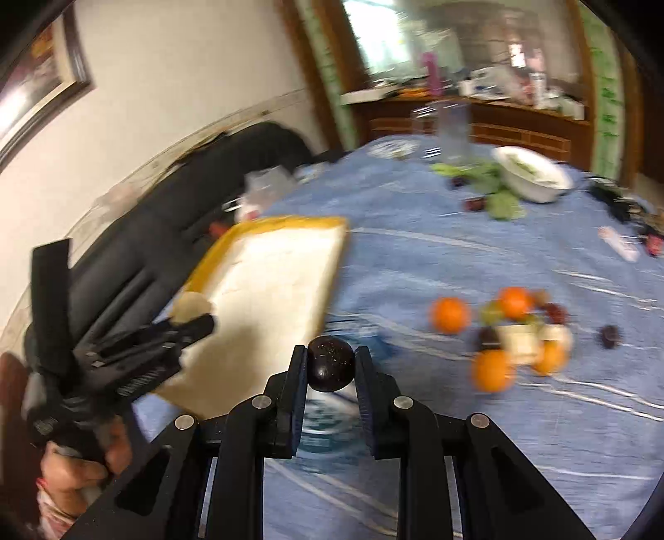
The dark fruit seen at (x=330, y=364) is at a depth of 0.110 m.
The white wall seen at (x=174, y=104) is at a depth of 0.863 m.
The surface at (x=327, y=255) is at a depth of 0.354 m.
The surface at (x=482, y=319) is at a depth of 0.212 m.
